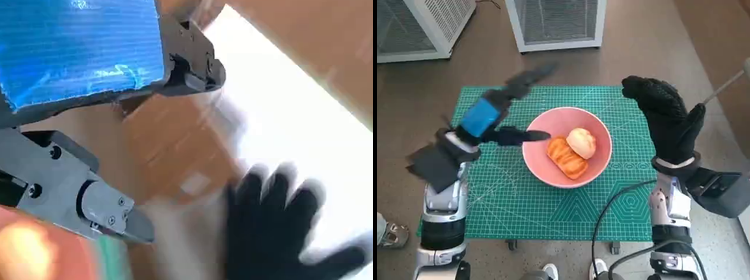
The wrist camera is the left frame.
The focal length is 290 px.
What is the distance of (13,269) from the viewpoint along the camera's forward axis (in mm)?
276

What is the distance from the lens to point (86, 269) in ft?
0.968

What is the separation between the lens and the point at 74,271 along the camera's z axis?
294 millimetres

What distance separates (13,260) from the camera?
0.916 feet

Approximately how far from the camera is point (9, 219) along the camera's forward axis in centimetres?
29.2

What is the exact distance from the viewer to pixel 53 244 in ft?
1.002

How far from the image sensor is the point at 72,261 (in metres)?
0.300

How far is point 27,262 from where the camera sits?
0.937 ft

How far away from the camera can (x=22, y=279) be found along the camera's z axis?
10.88 inches
